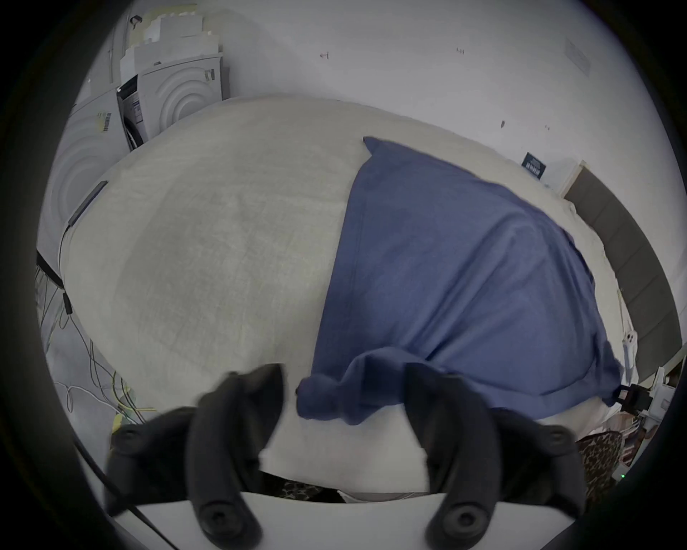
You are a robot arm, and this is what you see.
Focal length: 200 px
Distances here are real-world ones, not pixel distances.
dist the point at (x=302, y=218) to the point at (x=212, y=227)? 9.9cm
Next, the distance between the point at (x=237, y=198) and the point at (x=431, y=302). 24.3cm
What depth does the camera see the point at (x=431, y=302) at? 16.6cm
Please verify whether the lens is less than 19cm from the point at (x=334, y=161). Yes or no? No
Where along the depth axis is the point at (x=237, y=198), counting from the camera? 21.4cm
